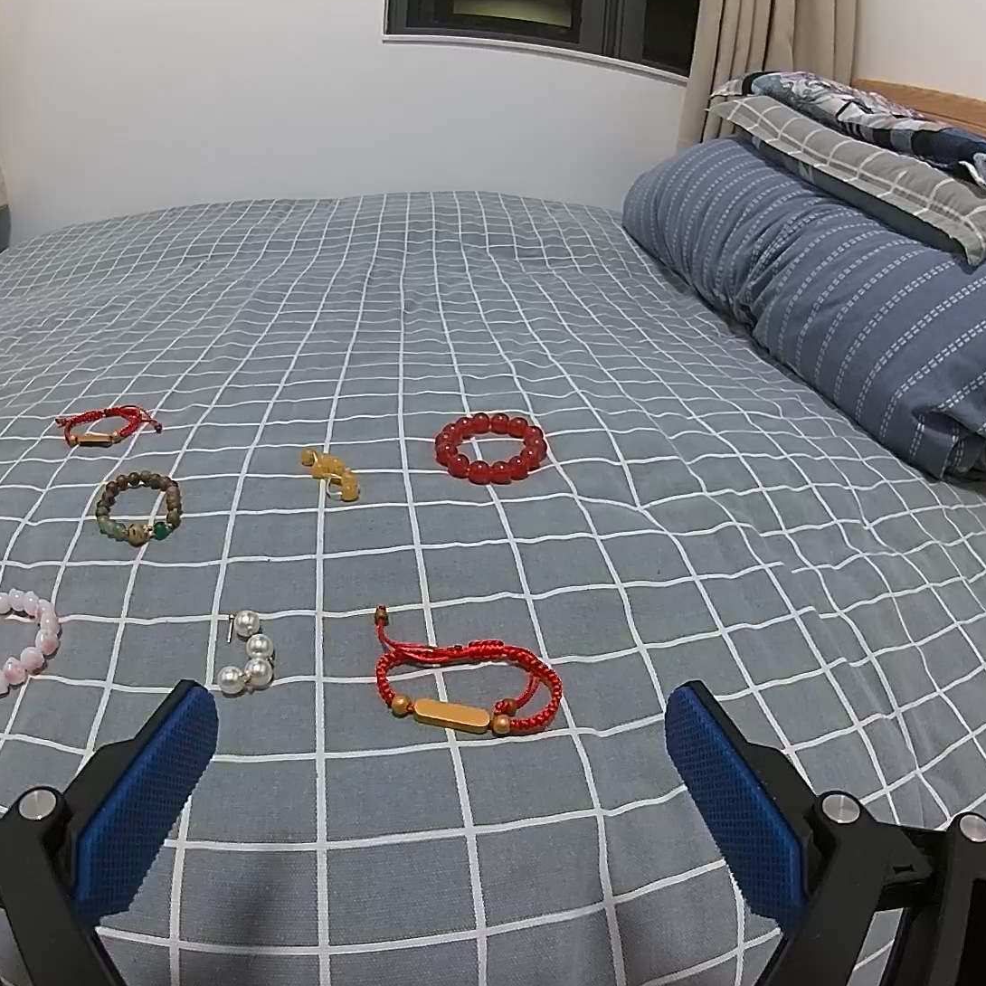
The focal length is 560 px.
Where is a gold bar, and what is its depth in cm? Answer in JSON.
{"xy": [465, 718], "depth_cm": 20.4}
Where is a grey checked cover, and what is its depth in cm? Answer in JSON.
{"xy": [384, 918], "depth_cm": 14.5}
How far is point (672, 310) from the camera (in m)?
0.729
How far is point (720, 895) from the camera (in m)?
0.150
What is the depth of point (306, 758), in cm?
18.9
